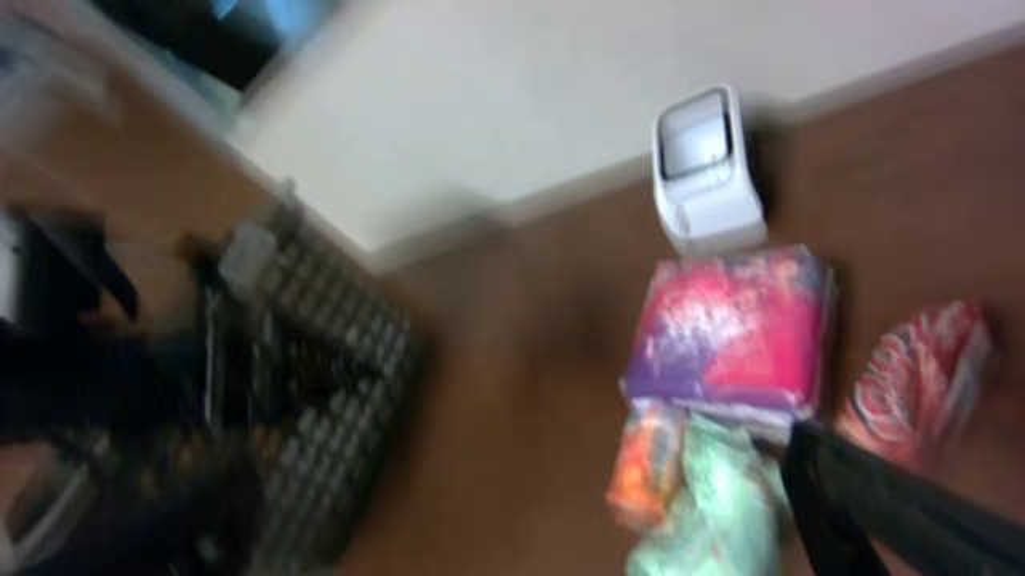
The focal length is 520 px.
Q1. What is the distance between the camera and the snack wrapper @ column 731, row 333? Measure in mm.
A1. 349 mm

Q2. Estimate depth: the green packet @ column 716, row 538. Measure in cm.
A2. 30.7 cm

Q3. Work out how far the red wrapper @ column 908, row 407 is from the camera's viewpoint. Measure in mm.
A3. 285 mm

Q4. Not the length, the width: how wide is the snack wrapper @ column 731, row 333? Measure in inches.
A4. 5.1 in

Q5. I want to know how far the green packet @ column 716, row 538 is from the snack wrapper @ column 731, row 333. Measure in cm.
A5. 12.8 cm

